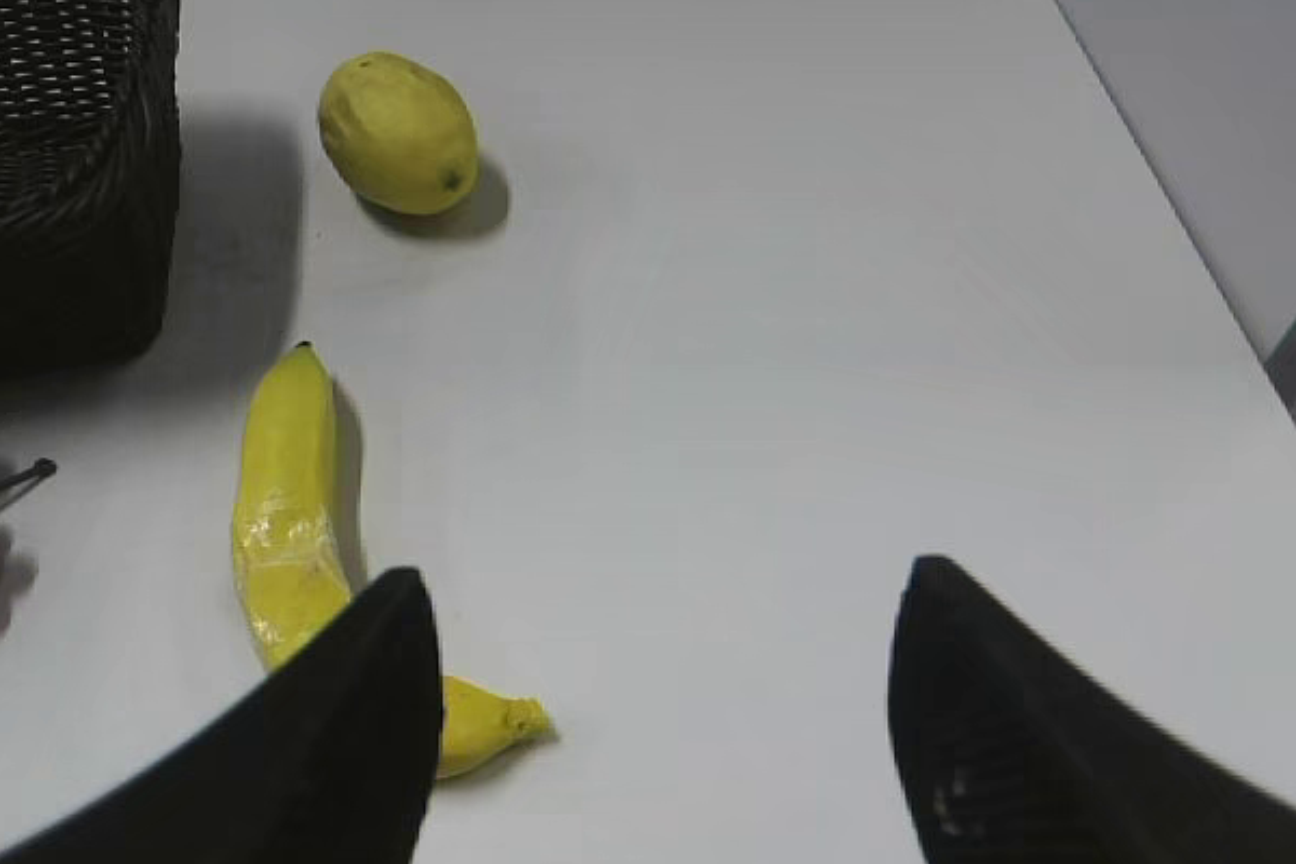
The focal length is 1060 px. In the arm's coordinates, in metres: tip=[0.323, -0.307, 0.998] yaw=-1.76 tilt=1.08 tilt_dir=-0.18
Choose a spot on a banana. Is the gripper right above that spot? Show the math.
Banana: at (292, 521)
Spot straight below the gripper: below the image
Gap right in the image ≈ -0.127 m
Gap up in the image ≈ 0.141 m
Image right, in the arm's axes = (cos(yaw), sin(yaw)) = (cos(-1.76), sin(-1.76)) = (-0.188, -0.982)
Image up, in the arm's axes = (-sin(yaw), cos(yaw)) = (0.982, -0.188)
Move = gap right · image right + gap up · image up = -0.127 · (-0.188, -0.982) + 0.141 · (0.982, -0.188) = (0.162, 0.098) m
Goal = tip + move = (0.323, -0.307) + (0.162, 0.098) = (0.485, -0.209) m
Length of the move = √(0.162² + 0.098²) = 0.189 m
Lined up (within 0.02 m)? 0.189 ≥ 0.02, so no
